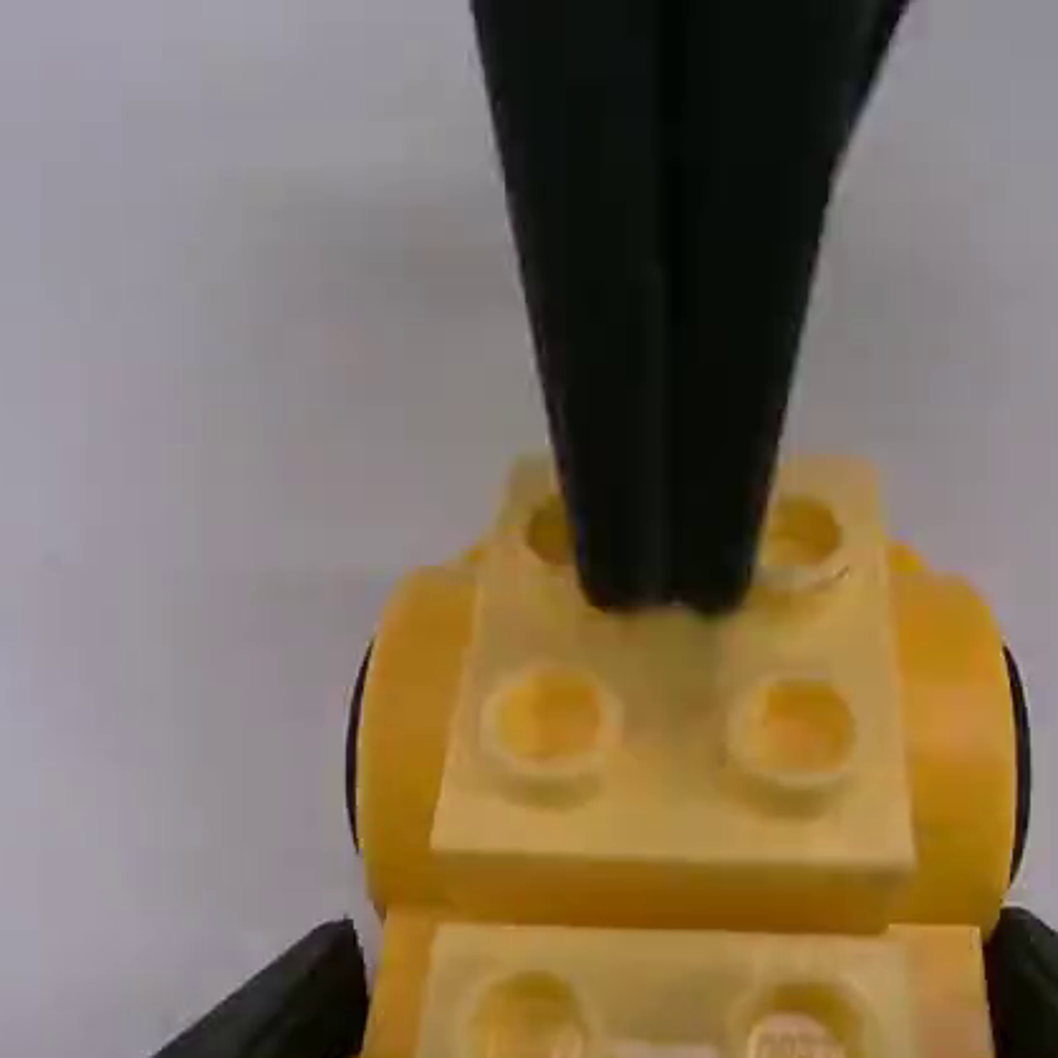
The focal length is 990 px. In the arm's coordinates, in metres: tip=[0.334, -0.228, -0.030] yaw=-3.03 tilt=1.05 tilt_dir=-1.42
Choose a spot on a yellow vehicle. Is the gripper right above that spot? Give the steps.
Yellow vehicle: at (672, 857)
Spot straight below the gripper: (673, 973)
Error right in the image ≈ 0.003 m
Error up in the image ≈ -0.002 m
Image right, in the arm's axes = (cos(yaw), sin(yaw)) = (cos(-3.03), sin(-3.03)) = (-0.994, -0.111)
Image up, in the arm's axes = (-sin(yaw), cos(yaw)) = (0.111, -0.994)
Move = error right * image right + error up * image up = 0.003 * (-0.994, -0.111) + (-0.002) * (0.111, -0.994) = (-0.003, 0.002) m
New position = tip + move = (0.334, -0.228) + (-0.003, 0.002) = (0.331, -0.226) m
Length of the move = sqrt((-0.003)^2 + 0.002^2) = 0.004 m
Lined up (within 0.02 m)? 0.004 < 0.02, so yes
